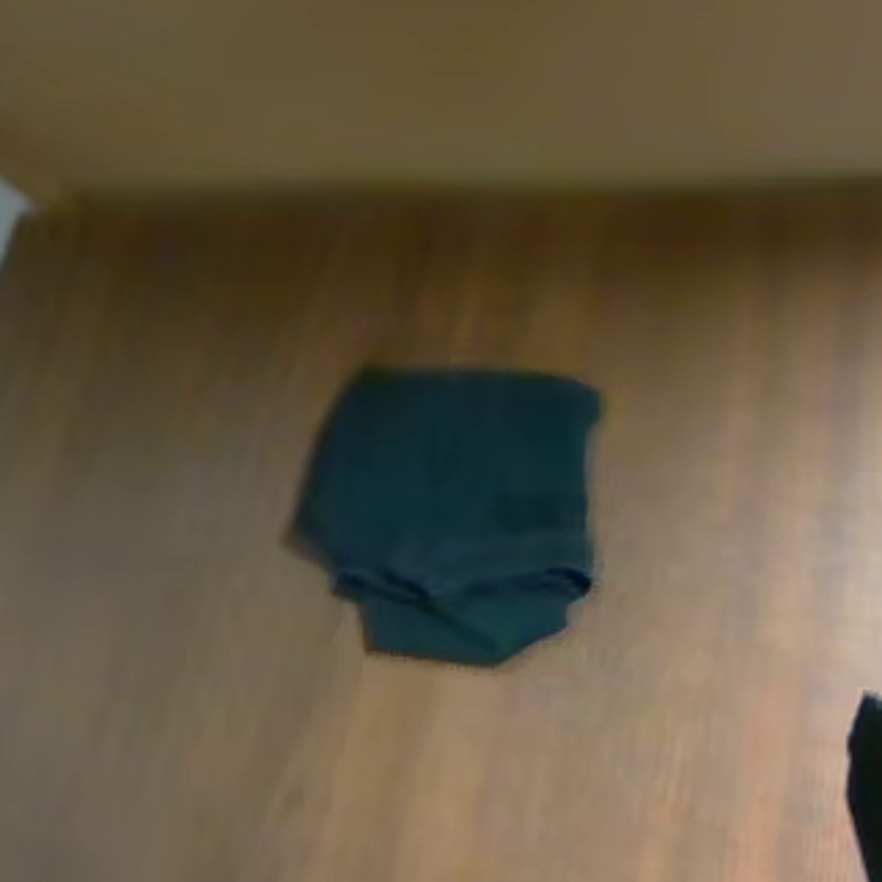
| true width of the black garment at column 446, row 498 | 16.0cm. |
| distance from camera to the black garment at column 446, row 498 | 47.1cm. |
